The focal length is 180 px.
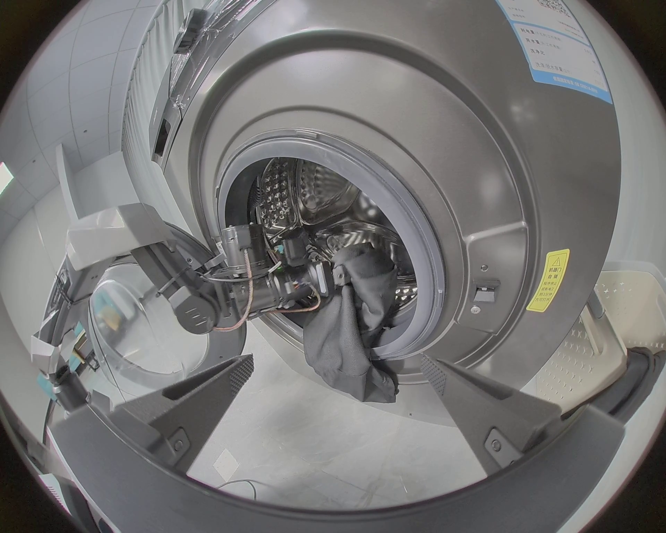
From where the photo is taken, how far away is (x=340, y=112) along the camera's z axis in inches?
3.86

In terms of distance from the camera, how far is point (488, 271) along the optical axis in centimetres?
10.7

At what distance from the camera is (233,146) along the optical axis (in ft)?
0.519

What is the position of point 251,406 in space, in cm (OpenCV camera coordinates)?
(-29.9, 51.7, 51.7)

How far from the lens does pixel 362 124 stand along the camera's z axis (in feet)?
0.320

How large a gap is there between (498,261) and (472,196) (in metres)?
0.050

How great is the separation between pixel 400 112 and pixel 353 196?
0.363 metres

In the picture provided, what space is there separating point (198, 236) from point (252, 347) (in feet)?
2.140

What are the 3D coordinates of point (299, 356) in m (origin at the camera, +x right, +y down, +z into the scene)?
(-0.088, 0.233, 0.427)

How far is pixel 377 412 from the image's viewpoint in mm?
415

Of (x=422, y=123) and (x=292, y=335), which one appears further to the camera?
(x=292, y=335)

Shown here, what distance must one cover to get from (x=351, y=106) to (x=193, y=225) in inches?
14.78

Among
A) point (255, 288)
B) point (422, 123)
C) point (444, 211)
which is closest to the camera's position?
point (422, 123)

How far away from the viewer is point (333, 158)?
116 millimetres

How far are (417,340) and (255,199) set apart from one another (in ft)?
0.984

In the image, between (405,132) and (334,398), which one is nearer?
(405,132)

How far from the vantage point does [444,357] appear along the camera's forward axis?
178mm

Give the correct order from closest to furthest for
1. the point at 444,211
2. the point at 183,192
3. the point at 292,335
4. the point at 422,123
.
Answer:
the point at 422,123 → the point at 444,211 → the point at 183,192 → the point at 292,335

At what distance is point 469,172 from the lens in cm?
8.1

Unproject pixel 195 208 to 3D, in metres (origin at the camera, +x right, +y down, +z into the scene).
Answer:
(-0.249, -0.104, 0.267)

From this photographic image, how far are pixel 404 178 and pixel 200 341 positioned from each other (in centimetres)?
46.1

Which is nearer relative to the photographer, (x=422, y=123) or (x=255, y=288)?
(x=422, y=123)

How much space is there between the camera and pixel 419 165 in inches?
3.81
